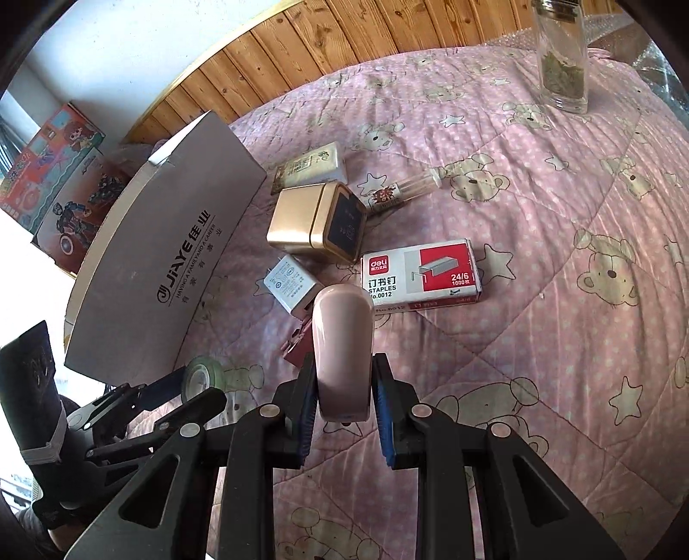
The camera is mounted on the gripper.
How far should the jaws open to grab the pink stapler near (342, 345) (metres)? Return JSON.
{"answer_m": 0.022}
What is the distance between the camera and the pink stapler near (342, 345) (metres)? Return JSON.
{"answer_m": 0.098}
